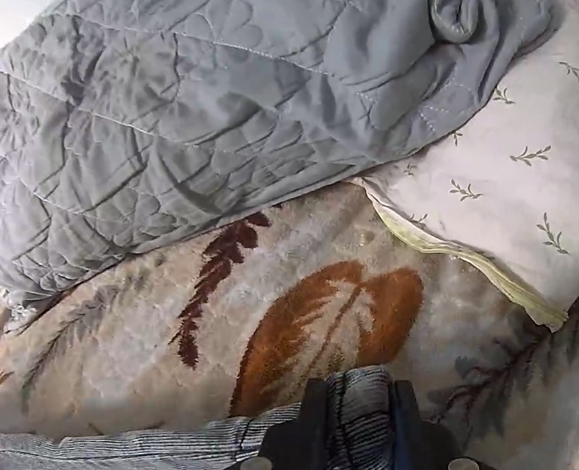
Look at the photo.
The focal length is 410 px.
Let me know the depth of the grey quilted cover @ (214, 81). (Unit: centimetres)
27.2cm

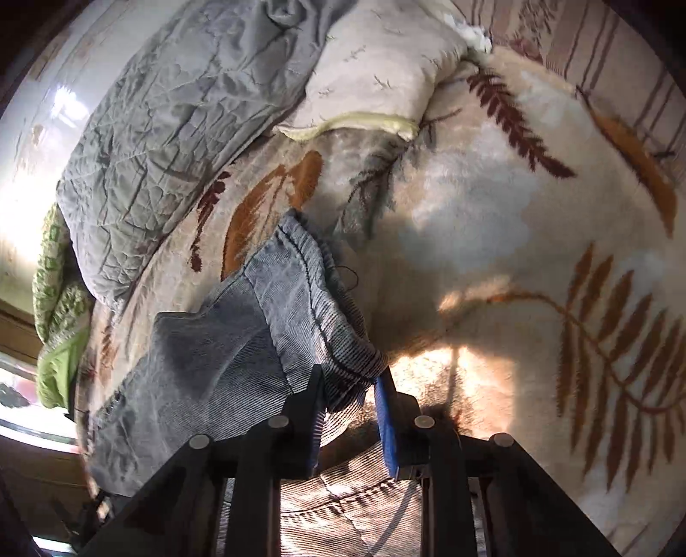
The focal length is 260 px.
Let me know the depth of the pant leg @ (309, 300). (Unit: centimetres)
13.9cm

